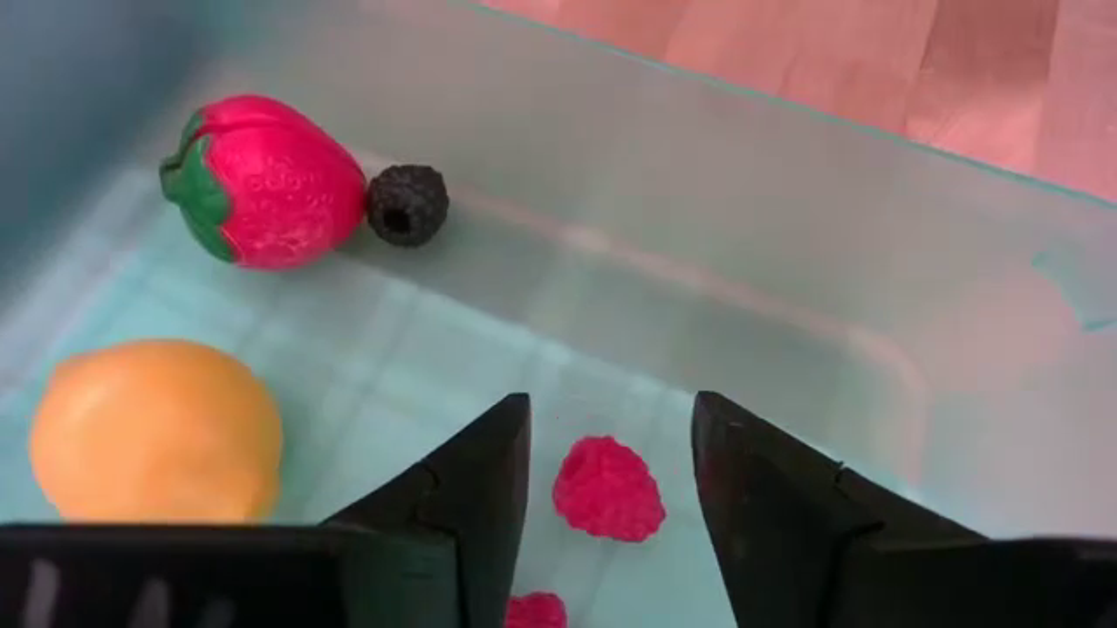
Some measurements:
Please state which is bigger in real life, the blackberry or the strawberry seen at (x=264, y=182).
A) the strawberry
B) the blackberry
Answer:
A
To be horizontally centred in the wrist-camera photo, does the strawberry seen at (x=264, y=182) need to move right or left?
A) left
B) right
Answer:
B
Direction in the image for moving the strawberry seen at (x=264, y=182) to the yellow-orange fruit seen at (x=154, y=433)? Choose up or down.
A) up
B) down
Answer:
B
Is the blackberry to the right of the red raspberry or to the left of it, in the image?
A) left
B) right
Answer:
A
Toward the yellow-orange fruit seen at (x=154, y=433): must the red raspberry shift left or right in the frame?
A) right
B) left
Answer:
B
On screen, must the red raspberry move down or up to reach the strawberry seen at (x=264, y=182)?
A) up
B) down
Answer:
A
